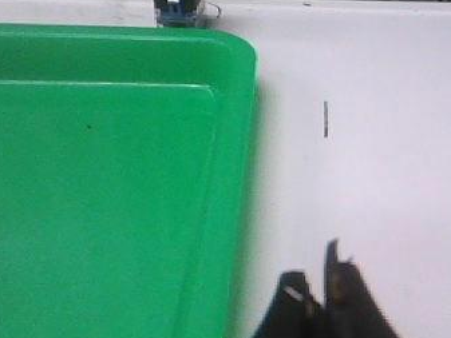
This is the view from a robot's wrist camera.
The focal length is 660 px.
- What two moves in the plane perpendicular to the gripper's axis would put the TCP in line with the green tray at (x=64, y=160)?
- 0.135 metres left / 0.064 metres down.
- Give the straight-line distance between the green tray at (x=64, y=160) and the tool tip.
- 0.273 metres.
